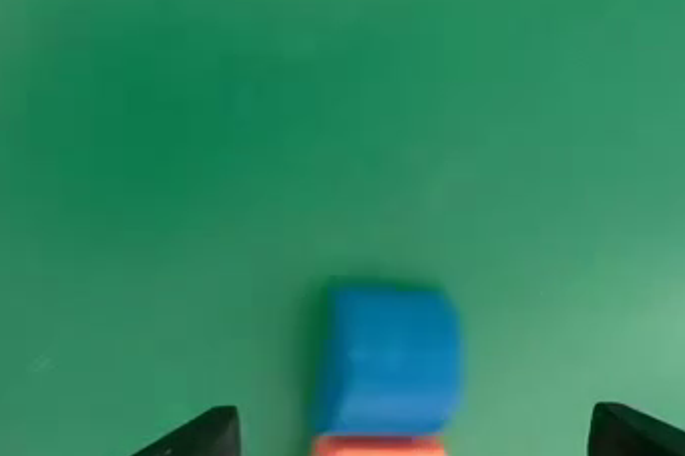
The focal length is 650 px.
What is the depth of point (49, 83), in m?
0.127
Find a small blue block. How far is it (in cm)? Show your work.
Pixel: (390, 366)
Edge pixels: (386, 435), (395, 288)
Apparent size = sqrt((395 - 386)^2 + (435 - 288)^2) = 147 px
Actual size: about 3.8 cm
Depth = focal length * actual size / apparent size = 650 * 3.8 / 147 = 16.8 cm
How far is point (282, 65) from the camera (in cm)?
13.7
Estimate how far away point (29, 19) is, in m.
0.120
